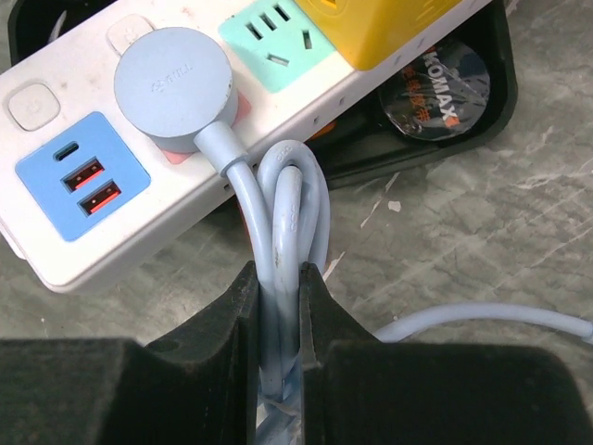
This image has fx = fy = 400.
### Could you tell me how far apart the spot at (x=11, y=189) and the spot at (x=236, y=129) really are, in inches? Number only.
2.9

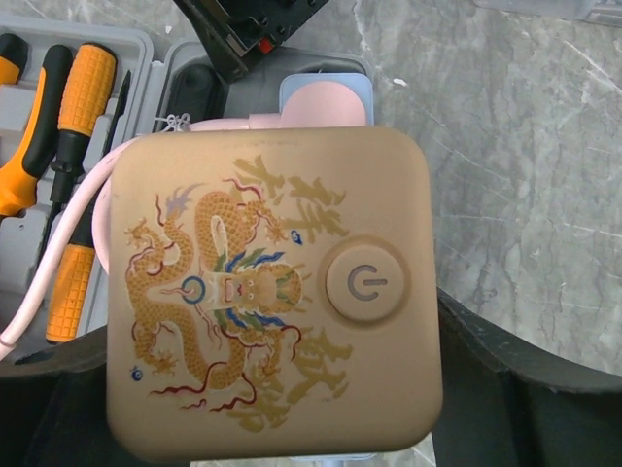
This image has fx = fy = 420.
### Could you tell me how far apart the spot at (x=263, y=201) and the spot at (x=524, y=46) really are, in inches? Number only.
9.5

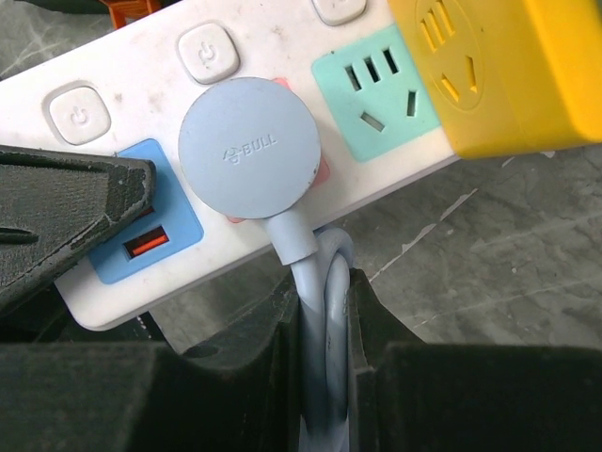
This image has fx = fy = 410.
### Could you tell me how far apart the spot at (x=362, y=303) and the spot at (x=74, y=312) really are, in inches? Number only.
3.5

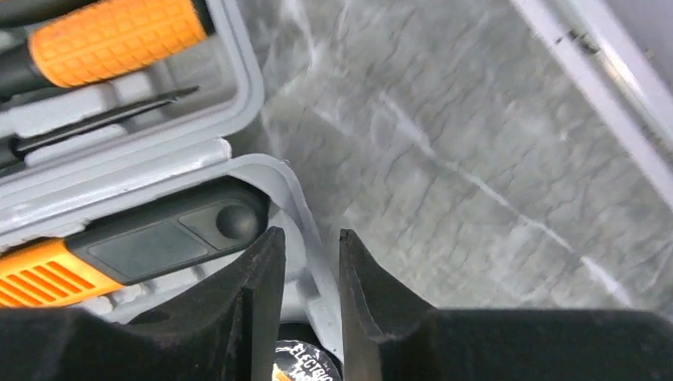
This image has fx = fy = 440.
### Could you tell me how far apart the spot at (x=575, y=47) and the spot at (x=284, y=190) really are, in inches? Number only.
4.8

